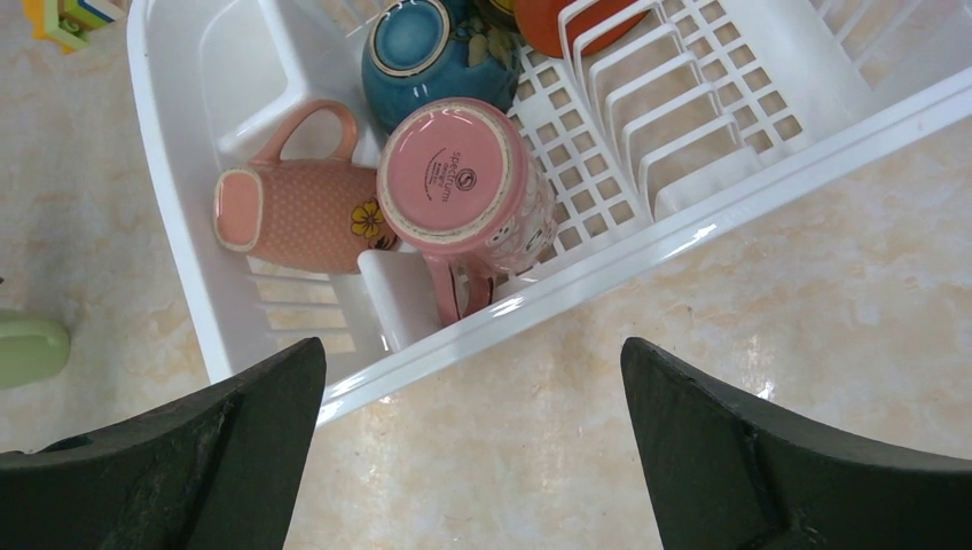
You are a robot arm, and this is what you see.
**Question:** If you start at the pinkish ceramic cup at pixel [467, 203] and move toward the teal glazed bowl at pixel [440, 56] in the picture, do you go down or up?
**Answer:** up

**Question:** In this photo, is the gripper on the right or the left side of the teal glazed bowl at pixel [440, 56]?
**Answer:** right

